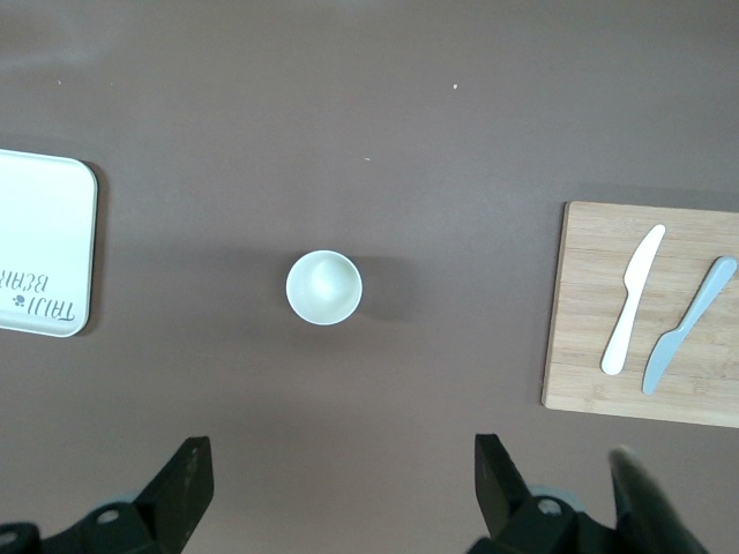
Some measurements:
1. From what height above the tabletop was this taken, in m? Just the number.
0.527
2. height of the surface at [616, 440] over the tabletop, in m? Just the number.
0.000
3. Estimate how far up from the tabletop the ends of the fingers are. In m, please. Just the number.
0.370
